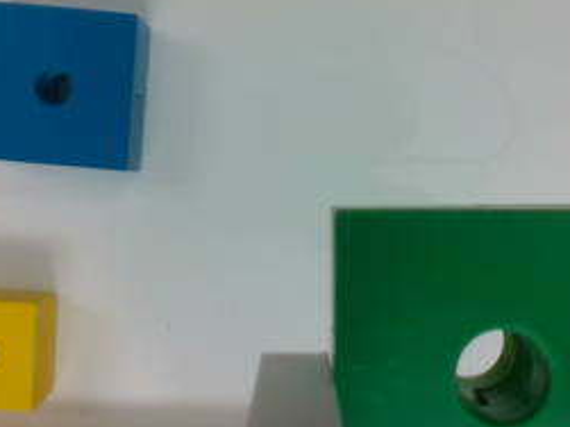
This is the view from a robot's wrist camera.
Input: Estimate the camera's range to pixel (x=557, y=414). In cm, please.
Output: ~10.6 centimetres
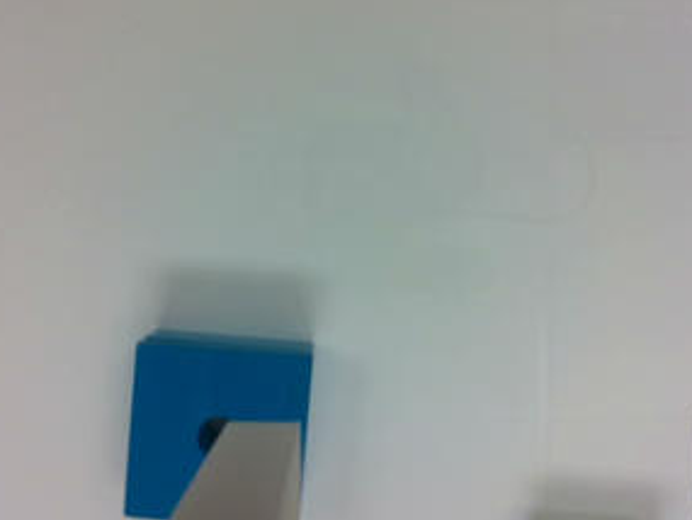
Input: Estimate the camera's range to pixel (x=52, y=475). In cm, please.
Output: ~31.2 centimetres
